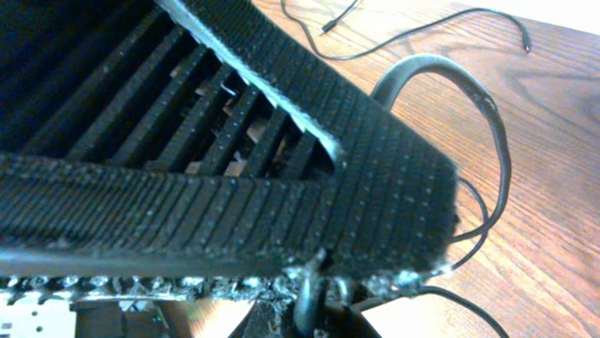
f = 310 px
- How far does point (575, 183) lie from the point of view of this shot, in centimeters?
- It's about 35.4 cm away.
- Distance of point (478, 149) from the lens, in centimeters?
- Estimated at 41.4 cm.
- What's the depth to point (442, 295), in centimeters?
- Depth: 36.3 cm.
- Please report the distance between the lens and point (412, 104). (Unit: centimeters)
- Point (412, 104) sits about 48.3 cm away.
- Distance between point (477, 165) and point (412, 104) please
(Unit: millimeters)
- That's roughly 137 mm.
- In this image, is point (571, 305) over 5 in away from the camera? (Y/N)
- Y
